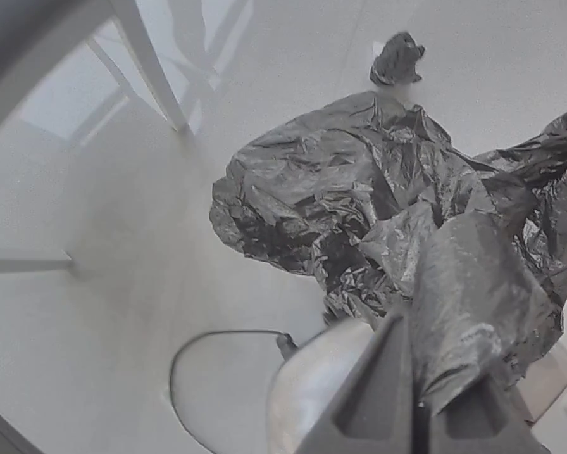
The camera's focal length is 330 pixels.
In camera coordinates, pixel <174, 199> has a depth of 634 mm.
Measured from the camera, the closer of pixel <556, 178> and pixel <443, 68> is pixel <556, 178>.
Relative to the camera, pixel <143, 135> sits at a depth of 634 mm.
